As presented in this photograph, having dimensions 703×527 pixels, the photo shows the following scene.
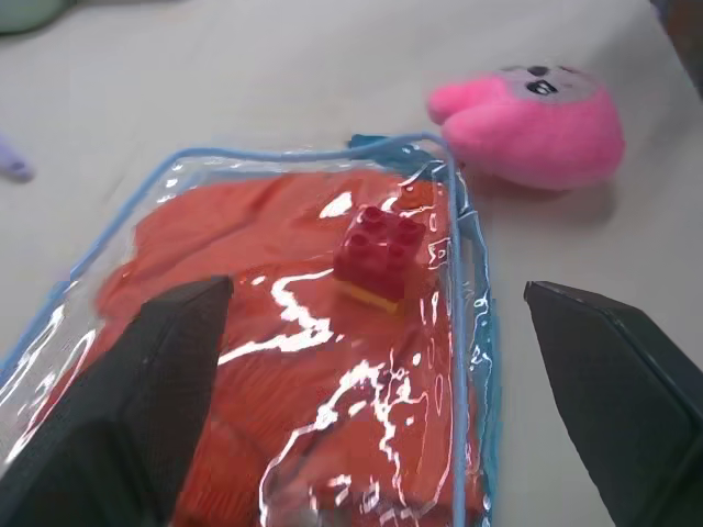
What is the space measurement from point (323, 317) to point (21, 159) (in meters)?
0.374

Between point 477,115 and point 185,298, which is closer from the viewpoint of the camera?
point 185,298

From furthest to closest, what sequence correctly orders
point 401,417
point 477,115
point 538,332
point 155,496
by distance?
1. point 477,115
2. point 401,417
3. point 538,332
4. point 155,496

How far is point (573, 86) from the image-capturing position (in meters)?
0.222

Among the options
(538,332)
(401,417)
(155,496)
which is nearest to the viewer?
(155,496)

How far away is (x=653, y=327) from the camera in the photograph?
0.229ft

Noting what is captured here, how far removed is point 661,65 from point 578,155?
165 mm

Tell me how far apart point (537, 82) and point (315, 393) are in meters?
0.192

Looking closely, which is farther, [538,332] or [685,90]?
[685,90]

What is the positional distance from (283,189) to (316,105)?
0.158m

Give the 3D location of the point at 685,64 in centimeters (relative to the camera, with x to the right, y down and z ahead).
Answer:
(23.3, -14.1, 29.7)

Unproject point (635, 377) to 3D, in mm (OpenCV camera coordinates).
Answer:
(43, 17, 65)

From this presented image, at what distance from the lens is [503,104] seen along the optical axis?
0.706 feet

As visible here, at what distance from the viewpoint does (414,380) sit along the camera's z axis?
5.87 inches

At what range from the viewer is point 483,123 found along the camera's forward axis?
21.4 cm

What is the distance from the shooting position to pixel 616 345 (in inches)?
2.72

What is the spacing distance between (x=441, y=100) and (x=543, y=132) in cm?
6.0

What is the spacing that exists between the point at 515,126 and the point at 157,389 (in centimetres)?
20.4

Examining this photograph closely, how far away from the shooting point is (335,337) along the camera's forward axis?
15.8 centimetres

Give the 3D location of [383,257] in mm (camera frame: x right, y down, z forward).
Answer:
(12, -3, 160)

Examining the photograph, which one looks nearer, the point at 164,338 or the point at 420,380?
the point at 164,338

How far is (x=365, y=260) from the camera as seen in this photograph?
0.161 meters

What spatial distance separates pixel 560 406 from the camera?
0.085m
